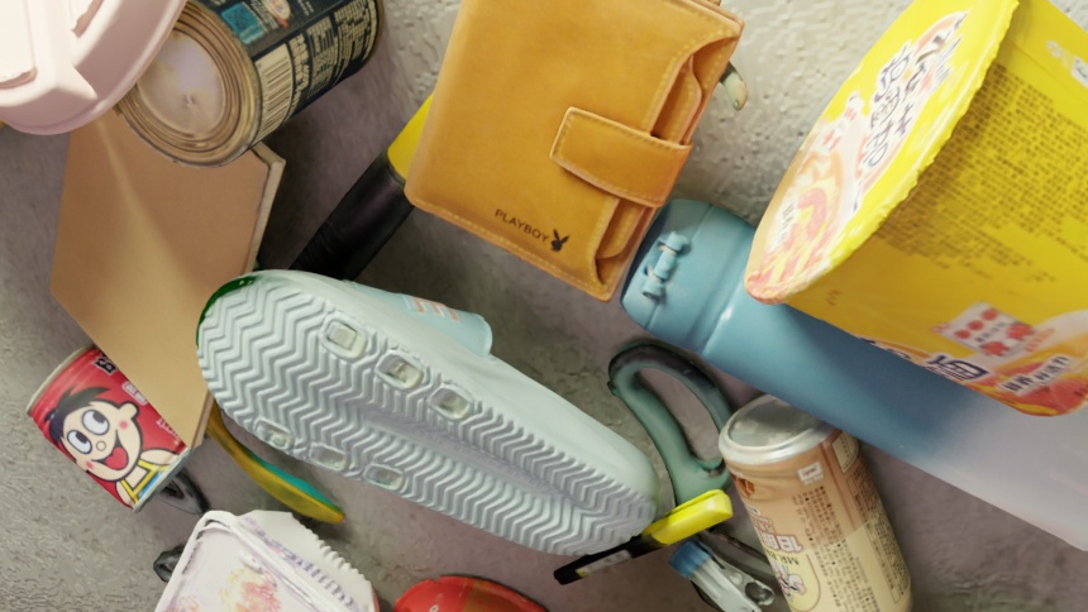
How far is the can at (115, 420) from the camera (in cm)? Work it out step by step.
Edges: (57, 366), (196, 514)
Real size ≈ 12.7 cm
Size in pixels = sqrt((196 - 57)^2 + (514 - 366)^2) = 203 px
Focal length ≈ 1160 px
Distance = focal length * real size / size in pixels = 1160 * 12.7 / 203 = 72.6 cm
